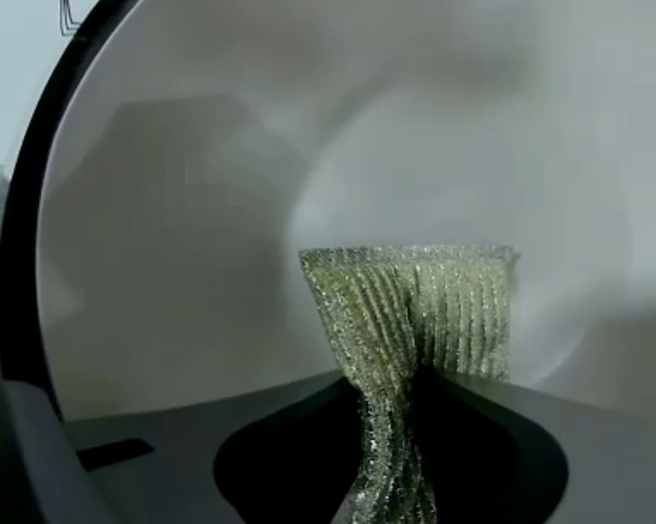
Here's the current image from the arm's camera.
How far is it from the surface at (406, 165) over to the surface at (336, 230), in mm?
Around 50 mm.
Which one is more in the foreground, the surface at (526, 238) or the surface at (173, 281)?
The surface at (526, 238).
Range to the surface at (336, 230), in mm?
Around 134 mm.
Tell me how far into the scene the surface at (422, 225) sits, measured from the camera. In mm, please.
Around 119 mm.
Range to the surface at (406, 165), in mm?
Around 123 mm.
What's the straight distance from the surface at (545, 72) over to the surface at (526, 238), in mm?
Around 93 mm.
